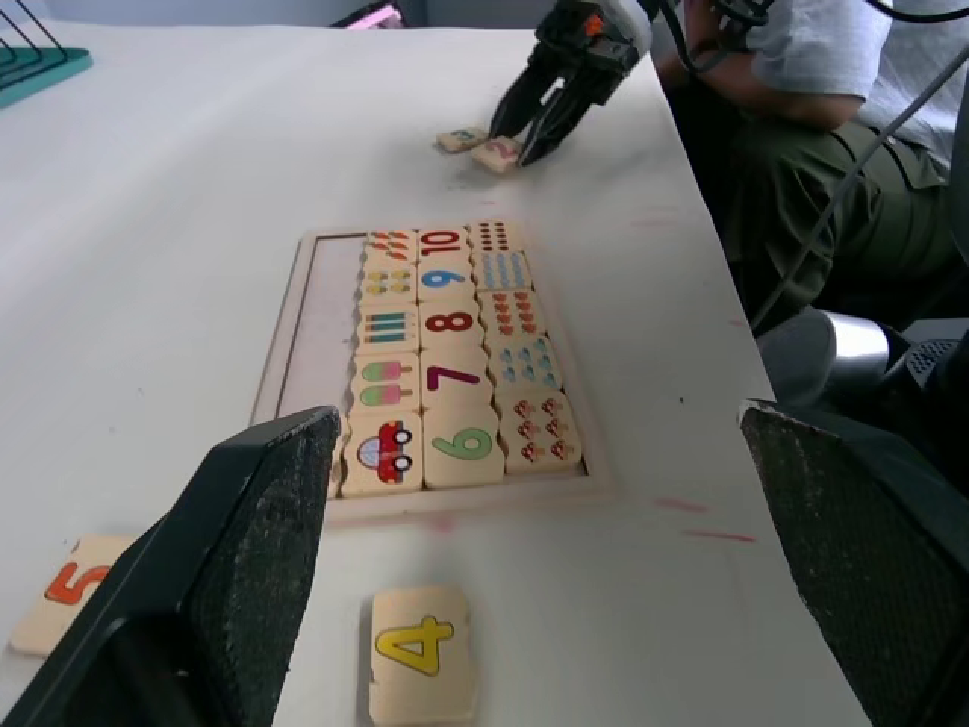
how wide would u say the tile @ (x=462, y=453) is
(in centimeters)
2.6 cm
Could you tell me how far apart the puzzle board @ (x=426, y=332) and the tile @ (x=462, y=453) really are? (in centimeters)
7.1 cm
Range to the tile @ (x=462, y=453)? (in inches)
8.2 in
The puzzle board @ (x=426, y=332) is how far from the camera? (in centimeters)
26.1 cm
